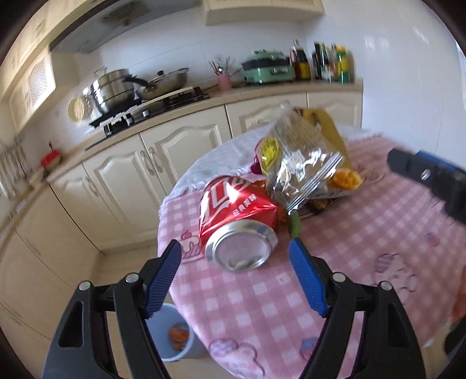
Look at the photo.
**How far is the red can from me, looking through this camera?**
The camera is 144 mm from the red can.

**Not the length, the width: how wide is the red can?**
81 mm

